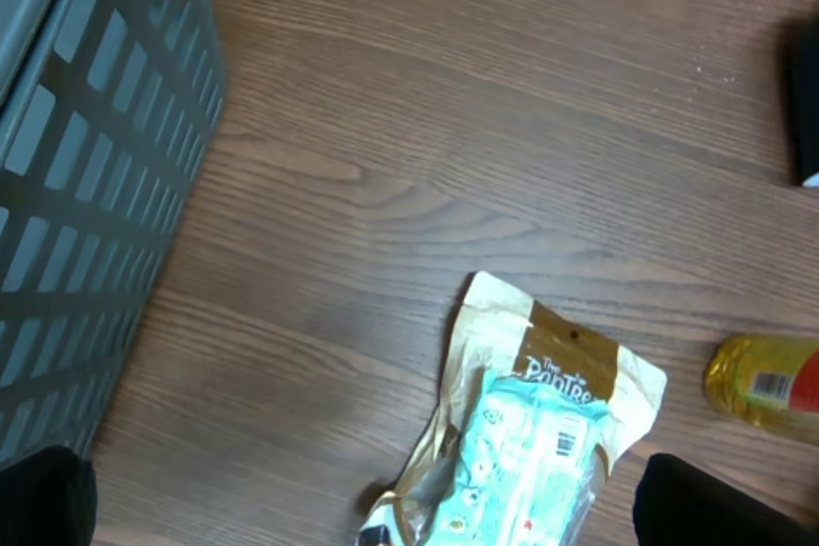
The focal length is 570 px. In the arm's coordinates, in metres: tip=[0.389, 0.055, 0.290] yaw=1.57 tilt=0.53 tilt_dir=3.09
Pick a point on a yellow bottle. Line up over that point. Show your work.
Yellow bottle: pixel (814, 390)
Where the gripper would land: (340, 362)
Offset right in the picture ≈ 0.264 m
Offset up in the picture ≈ -0.008 m
Picture right, in the arm's axes = (cos(yaw), sin(yaw)) = (cos(1.57), sin(1.57)) = (0.001, 1.000)
Picture up, in the arm's axes = (-sin(yaw), cos(yaw)) = (-1.000, 0.001)
Move = offset right × picture right + offset up × picture up = 0.264 × (0.001, 1.000) + (-0.008) × (-1.000, 0.001) = (0.008, 0.264) m
New position = tip + move = (0.389, 0.055) + (0.008, 0.264) = (0.397, 0.319) m
Length of the move = √(0.008² + 0.264²) = 0.264 m
Lined up before the move (within 0.02 m)? 0.264 ≥ 0.02, so no
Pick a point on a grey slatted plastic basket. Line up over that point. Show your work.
Grey slatted plastic basket: pixel (11, 87)
Where the gripper would land: (340, 362)
Offset right in the picture ≈ -0.084 m
Offset up in the picture ≈ 0.084 m
Picture right, in the arm's axes = (cos(yaw), sin(yaw)) = (cos(1.57), sin(1.57)) = (0.001, 1.000)
Picture up, in the arm's axes = (-sin(yaw), cos(yaw)) = (-1.000, 0.001)
Move = offset right × picture right + offset up × picture up = -0.084 × (0.001, 1.000) + 0.084 × (-1.000, 0.001) = (-0.084, -0.084) m
New position = tip + move = (0.389, 0.055) + (-0.084, -0.084) = (0.305, -0.029) m
Length of the move = √((-0.084)² + (-0.084)²) = 0.119 m
Lined up before the move (within 0.02 m)? 0.119 ≥ 0.02, so no
